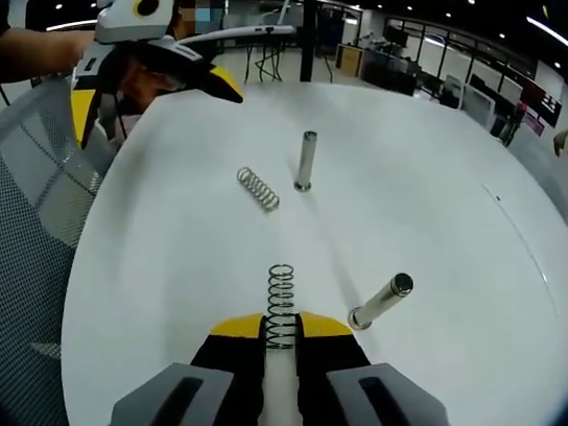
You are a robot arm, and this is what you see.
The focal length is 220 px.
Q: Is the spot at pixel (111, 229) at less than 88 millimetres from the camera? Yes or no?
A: No.
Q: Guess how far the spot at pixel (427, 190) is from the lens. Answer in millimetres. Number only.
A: 240
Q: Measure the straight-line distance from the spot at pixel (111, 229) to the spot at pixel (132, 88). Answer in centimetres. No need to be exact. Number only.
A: 17
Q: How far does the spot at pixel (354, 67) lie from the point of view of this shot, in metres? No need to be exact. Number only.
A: 3.93
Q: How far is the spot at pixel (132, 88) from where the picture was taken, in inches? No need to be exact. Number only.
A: 7
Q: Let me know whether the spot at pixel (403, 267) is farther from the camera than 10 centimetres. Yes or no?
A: Yes.
